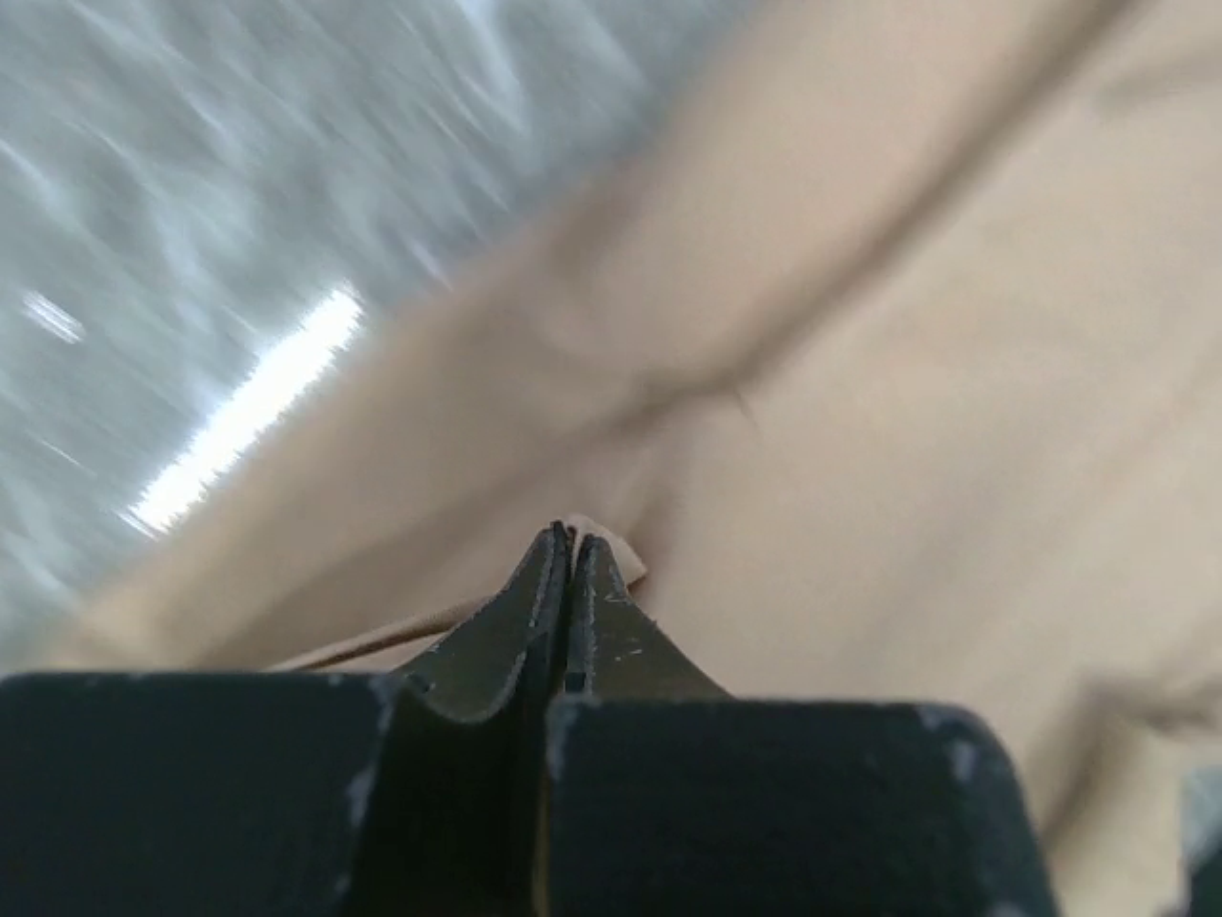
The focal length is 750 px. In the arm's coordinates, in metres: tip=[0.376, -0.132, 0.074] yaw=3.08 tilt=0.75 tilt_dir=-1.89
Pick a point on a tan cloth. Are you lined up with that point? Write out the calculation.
Tan cloth: pixel (871, 352)
Where the gripper would land, going straight down: (538, 491)
Gap right in the picture ≈ 0.102 m
Gap up in the picture ≈ 0.039 m
Picture right, in the arm's axes = (cos(yaw), sin(yaw)) = (cos(3.08), sin(3.08)) = (-0.998, 0.062)
Picture up, in the arm's axes = (-sin(yaw), cos(yaw)) = (-0.062, -0.998)
Move = gap right * picture right + gap up * picture up = 0.102 * (-0.998, 0.062) + 0.039 * (-0.062, -0.998) = (-0.104, -0.033) m
Goal = tip + move = (0.376, -0.132) + (-0.104, -0.033) = (0.272, -0.165) m
Length of the move = sqrt((-0.104)^2 + (-0.033)^2) = 0.109 m
Lined up (within 0.02 m)? 0.109 >= 0.02, so no
